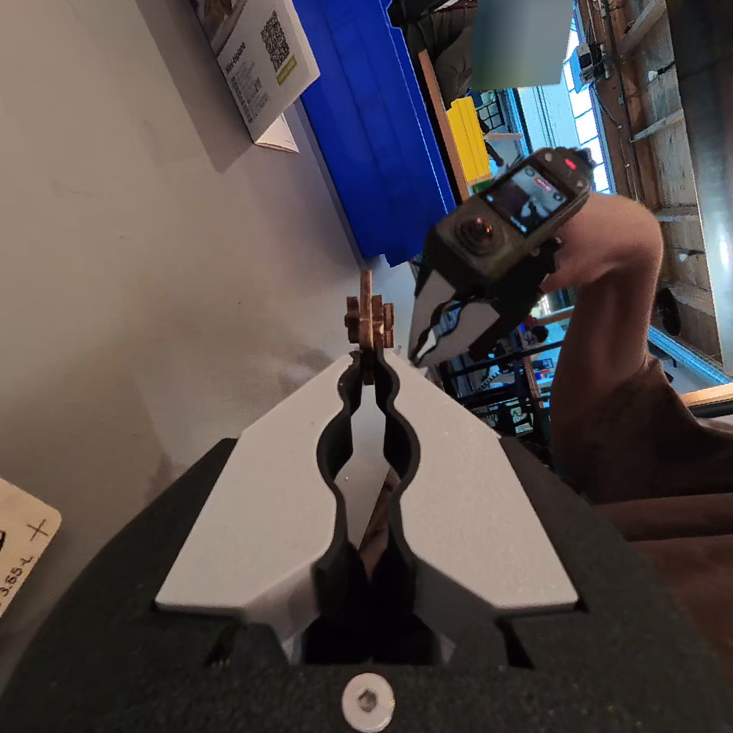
the surface at x=39, y=433 z-depth	12.9 cm
the surface at x=83, y=274 z-depth	16.2 cm
the surface at x=330, y=438 z-depth	9.7 cm
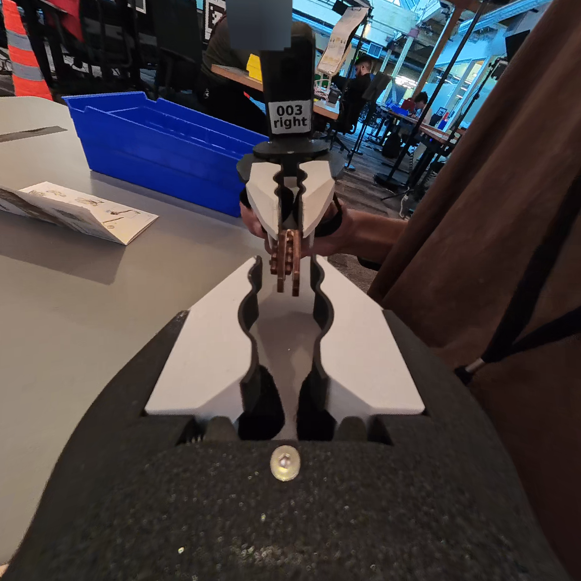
the surface at x=281, y=392 z-depth	24.7 cm
the surface at x=77, y=53 z-depth	204.4 cm
the surface at x=516, y=432 z-depth	18.7 cm
